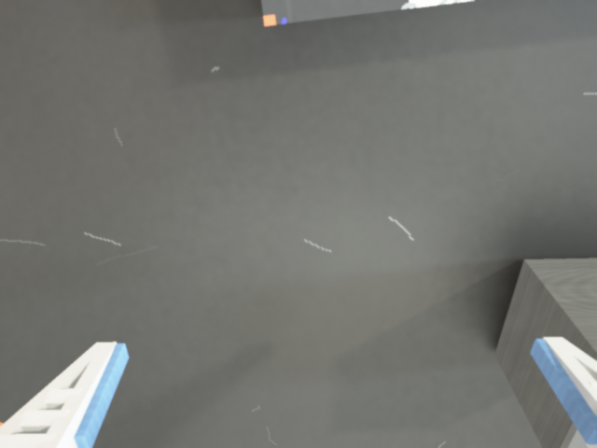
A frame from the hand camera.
> Could you tell me how far apart the point at (x=72, y=303) and the point at (x=166, y=340) really are? Round it.
4 cm
> Is it the point at (x=166, y=340) or the point at (x=371, y=7) that's closer to the camera?
the point at (x=371, y=7)
> what is distance of the point at (x=219, y=299) to the camera
Round it.
17 cm
> Depth of the point at (x=118, y=309) from the viewer? Round it.
17 cm
> How much distance separates the camera from the point at (x=249, y=304)? Round it.
17 cm
